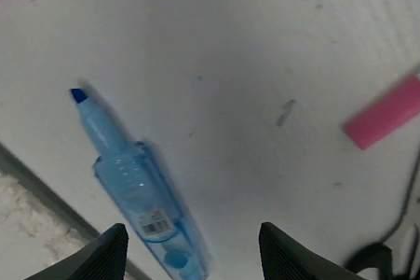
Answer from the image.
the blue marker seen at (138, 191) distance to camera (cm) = 16.1
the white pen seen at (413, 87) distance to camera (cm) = 12.9
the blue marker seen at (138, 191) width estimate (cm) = 2.7
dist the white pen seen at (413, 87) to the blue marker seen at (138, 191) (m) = 0.114
